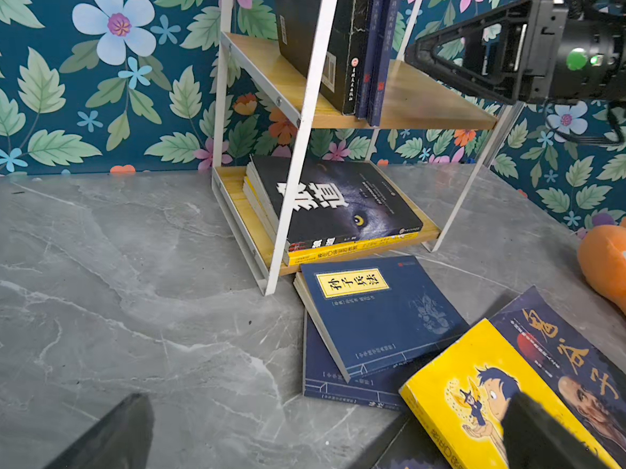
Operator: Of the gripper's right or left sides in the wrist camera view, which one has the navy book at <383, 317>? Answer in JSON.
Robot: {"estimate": "right"}
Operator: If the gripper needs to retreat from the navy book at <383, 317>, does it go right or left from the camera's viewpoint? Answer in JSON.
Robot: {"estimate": "left"}
